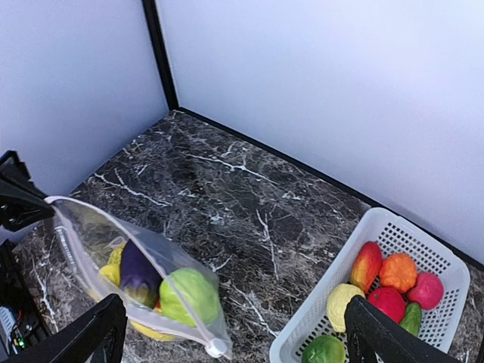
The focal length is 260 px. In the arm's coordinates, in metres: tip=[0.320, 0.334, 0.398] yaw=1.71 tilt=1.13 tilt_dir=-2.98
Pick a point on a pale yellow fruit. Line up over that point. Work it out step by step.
Pale yellow fruit: at (343, 293)
Where the gripper would land: (247, 349)
Gap right in the picture: about 0.164 m
Gap up in the picture: about 0.078 m
Picture right, in the arm's axes = (cos(yaw), sin(yaw)) = (cos(1.71), sin(1.71)) = (-0.139, 0.990)
Picture up, in the arm's axes = (-sin(yaw), cos(yaw)) = (-0.990, -0.139)
Move = gap right * picture right + gap up * picture up = 0.164 * (-0.139, 0.990) + 0.078 * (-0.990, -0.139) = (-0.100, 0.152) m
New position = tip + move = (0.320, 0.334) + (-0.100, 0.152) = (0.220, 0.486) m
Distance to move = sqrt((-0.100)^2 + 0.152^2) = 0.182 m
Lined up already (within 0.02 m)? 0.182 >= 0.02, so no
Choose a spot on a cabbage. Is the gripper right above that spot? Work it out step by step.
Cabbage: at (199, 293)
Where the gripper would land: (247, 349)
Gap right in the picture: about -0.046 m
Gap up in the picture: about 0.051 m
Picture right, in the arm's axes = (cos(yaw), sin(yaw)) = (cos(1.71), sin(1.71)) = (-0.139, 0.990)
Picture up, in the arm's axes = (-sin(yaw), cos(yaw)) = (-0.990, -0.139)
Move = gap right * picture right + gap up * picture up = -0.046 * (-0.139, 0.990) + 0.051 * (-0.990, -0.139) = (-0.044, -0.053) m
New position = tip + move = (0.320, 0.334) + (-0.044, -0.053) = (0.276, 0.281) m
Distance to move = sqrt((-0.044)^2 + (-0.053)^2) = 0.069 m
Lined up (within 0.02 m)? 0.069 >= 0.02, so no
